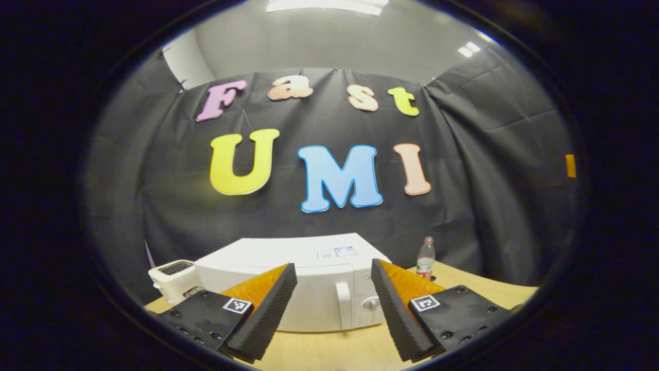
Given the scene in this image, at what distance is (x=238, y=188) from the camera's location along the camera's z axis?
0.630m

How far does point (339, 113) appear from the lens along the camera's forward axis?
2.647 ft

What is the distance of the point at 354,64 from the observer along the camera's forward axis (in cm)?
85.1

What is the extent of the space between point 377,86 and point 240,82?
95.7cm

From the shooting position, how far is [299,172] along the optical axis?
70.2 centimetres

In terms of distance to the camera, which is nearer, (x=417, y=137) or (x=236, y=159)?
(x=236, y=159)

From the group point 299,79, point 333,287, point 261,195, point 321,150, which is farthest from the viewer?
point 299,79

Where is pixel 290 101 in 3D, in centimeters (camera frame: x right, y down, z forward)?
(-22.1, -55.1, 77.6)

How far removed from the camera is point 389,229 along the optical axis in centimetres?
71.7

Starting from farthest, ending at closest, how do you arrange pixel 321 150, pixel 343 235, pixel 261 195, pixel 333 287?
pixel 321 150, pixel 261 195, pixel 343 235, pixel 333 287

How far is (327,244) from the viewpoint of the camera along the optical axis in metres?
0.446

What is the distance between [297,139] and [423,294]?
30.58 inches

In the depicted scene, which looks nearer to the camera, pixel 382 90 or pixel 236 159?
pixel 236 159

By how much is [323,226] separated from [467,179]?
3.238ft

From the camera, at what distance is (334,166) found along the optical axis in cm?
72.9

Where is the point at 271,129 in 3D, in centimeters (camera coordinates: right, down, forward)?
(-29.3, -33.3, 72.5)

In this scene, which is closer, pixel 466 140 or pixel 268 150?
pixel 268 150

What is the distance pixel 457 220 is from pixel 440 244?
204 millimetres

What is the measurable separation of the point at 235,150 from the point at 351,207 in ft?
2.047

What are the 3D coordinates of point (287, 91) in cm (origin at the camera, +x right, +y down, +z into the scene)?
(-25.4, -65.3, 79.3)

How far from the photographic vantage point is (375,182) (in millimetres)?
749

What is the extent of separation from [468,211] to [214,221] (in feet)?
4.641

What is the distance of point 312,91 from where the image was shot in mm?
812
